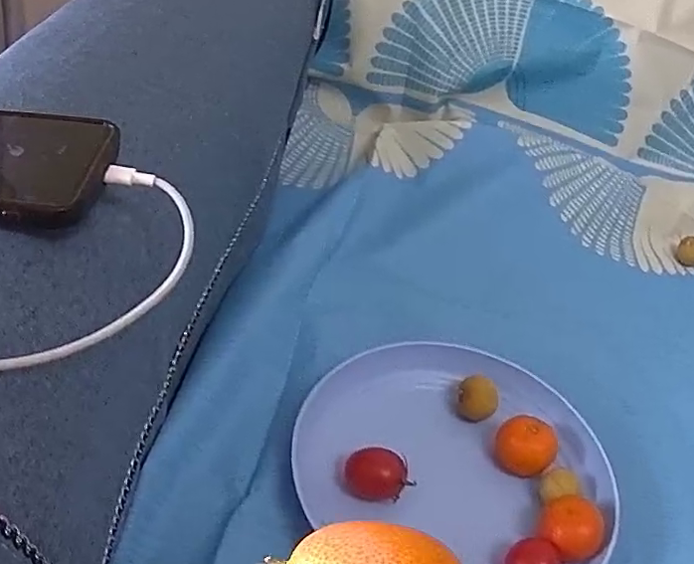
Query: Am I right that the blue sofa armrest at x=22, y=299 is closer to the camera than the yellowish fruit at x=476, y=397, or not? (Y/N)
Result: Y
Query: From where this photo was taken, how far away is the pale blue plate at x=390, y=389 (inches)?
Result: Looks like 17.6 inches.
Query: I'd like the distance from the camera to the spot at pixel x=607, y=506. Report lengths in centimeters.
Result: I'd say 39.2 centimeters.
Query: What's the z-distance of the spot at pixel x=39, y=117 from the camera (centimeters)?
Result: The spot at pixel x=39, y=117 sits about 33.1 centimeters away.
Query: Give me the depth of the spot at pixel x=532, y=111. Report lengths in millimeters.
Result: Maybe 683 millimeters.
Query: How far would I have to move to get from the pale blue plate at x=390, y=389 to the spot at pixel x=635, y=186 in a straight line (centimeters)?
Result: Approximately 34.6 centimeters.
